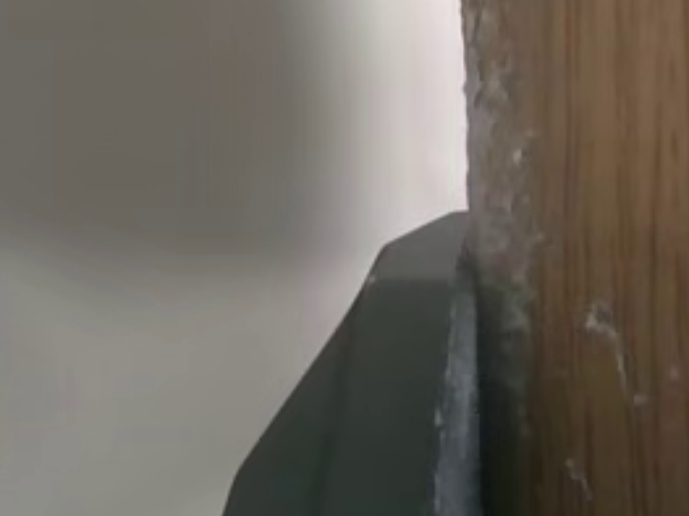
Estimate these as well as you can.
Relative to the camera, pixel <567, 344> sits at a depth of 7.2 cm.
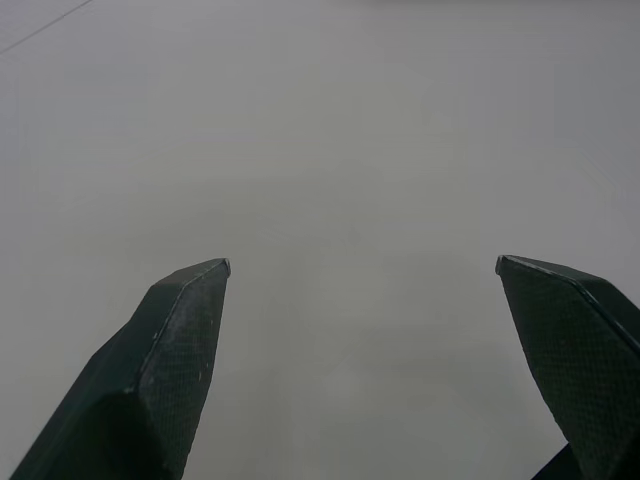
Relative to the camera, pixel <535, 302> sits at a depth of 8.3 cm.
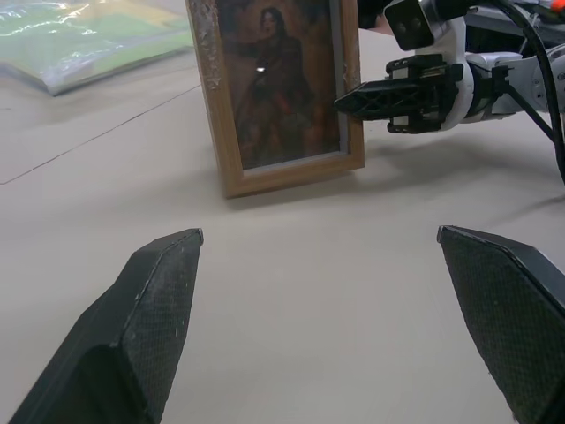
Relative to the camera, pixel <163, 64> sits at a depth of 48.4 cm.
